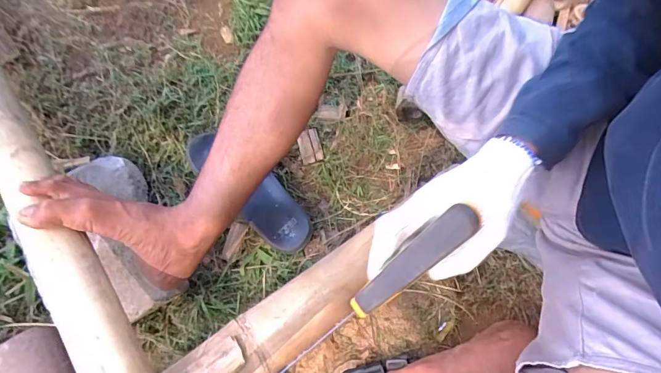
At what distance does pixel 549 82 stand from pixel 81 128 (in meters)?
0.724

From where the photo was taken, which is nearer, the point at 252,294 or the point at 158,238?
the point at 158,238

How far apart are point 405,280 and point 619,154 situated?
0.208 meters

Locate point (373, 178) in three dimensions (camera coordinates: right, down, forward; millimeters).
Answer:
(81, -16, 742)

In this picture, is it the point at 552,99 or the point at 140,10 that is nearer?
the point at 552,99

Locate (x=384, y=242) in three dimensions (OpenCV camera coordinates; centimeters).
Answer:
(4.6, 4.8, 33.3)

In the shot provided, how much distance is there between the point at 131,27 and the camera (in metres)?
0.749

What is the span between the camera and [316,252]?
0.671m

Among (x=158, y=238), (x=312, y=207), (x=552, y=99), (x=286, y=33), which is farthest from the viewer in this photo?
(x=312, y=207)

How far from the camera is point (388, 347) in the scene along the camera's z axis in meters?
0.632

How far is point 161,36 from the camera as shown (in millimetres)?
756

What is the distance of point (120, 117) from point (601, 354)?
0.760m

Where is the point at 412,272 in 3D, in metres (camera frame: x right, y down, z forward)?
(0.064, 0.066, 0.302)

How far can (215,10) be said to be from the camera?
2.580ft

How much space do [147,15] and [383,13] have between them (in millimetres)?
538

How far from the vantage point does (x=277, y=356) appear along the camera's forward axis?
509 mm

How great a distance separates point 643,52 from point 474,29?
0.159 m

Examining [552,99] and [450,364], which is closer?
[552,99]

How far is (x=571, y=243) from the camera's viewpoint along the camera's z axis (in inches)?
17.99

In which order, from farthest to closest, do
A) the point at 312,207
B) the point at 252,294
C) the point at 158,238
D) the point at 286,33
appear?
the point at 312,207, the point at 252,294, the point at 158,238, the point at 286,33

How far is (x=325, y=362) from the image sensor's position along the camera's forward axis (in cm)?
61.7

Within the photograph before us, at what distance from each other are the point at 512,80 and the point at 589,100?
124mm

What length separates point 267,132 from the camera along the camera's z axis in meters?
0.489
